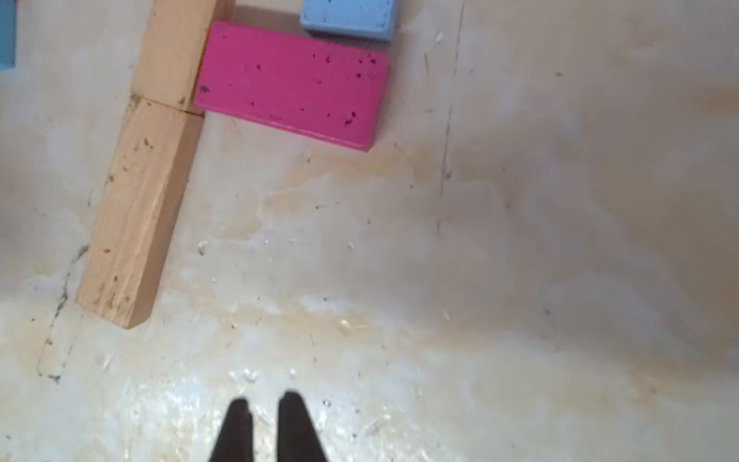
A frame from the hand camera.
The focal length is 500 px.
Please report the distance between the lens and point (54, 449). 19.0 cm
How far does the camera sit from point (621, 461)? 16.7 cm
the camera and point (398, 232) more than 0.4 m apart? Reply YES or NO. NO
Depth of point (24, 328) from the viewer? 18.8 cm
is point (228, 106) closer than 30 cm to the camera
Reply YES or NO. YES
